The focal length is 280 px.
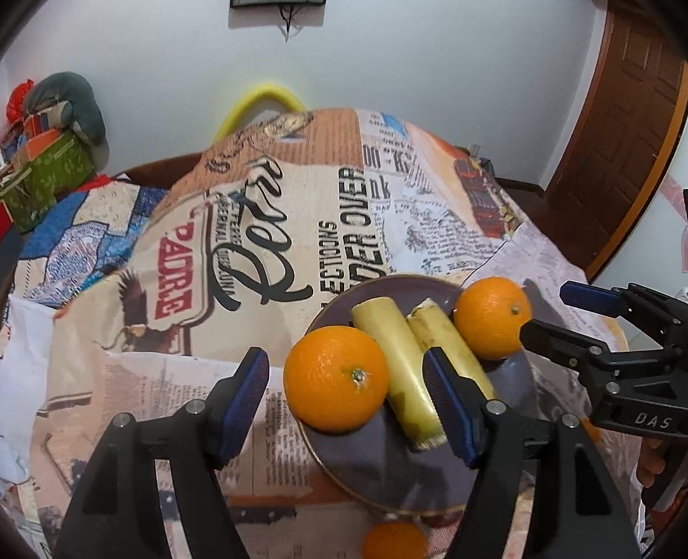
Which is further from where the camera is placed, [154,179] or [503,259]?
[154,179]

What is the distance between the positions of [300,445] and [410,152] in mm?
501

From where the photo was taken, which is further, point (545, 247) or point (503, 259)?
point (545, 247)

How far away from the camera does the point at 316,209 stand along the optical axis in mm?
357

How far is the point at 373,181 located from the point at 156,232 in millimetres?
352

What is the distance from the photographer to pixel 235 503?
0.115 meters

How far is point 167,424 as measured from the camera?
0.065 m

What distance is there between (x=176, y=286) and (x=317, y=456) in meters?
0.188

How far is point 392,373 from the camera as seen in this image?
168 mm

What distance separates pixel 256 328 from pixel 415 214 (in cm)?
27.3

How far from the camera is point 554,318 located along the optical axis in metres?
0.247

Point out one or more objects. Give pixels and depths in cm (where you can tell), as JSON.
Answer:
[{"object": "round dark purple plate", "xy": [391, 468], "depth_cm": 14.7}, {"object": "small orange", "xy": [393, 550]}]

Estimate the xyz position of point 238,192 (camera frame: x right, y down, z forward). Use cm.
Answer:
(-13.3, -11.0, 31.8)

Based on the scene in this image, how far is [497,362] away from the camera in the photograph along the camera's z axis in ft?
0.656

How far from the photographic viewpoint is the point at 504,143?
149.1 centimetres

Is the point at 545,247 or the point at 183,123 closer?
the point at 545,247

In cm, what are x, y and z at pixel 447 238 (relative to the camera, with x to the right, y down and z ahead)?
(13.1, -5.2, 33.1)

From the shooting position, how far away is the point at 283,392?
17.1 cm
